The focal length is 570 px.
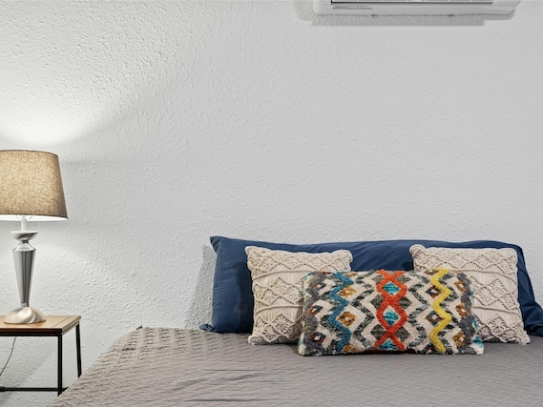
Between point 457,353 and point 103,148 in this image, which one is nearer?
point 457,353

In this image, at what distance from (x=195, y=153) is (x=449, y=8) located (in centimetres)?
117

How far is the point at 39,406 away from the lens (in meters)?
2.31

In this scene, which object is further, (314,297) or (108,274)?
(108,274)

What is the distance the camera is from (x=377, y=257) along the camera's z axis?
202cm

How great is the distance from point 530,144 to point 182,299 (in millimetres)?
1548

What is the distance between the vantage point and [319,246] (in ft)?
6.86

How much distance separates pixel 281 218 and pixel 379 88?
668 millimetres

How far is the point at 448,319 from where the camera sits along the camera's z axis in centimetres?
163

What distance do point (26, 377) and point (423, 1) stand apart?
2.18 meters

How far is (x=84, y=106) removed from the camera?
2.33 metres

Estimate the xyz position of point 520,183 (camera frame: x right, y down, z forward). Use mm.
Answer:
(1012, -81, 2300)

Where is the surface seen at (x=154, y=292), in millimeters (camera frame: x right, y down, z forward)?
(-475, 360, 2299)

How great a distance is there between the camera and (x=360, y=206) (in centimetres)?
230

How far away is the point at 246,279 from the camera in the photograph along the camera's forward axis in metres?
2.00

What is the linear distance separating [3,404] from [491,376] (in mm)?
1913

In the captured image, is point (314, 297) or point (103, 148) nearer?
point (314, 297)

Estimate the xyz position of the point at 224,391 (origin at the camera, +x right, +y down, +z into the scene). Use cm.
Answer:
(-10, 42, 127)

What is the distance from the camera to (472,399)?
3.91 feet

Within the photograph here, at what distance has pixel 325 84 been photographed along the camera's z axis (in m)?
2.32

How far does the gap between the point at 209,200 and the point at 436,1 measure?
1.19m
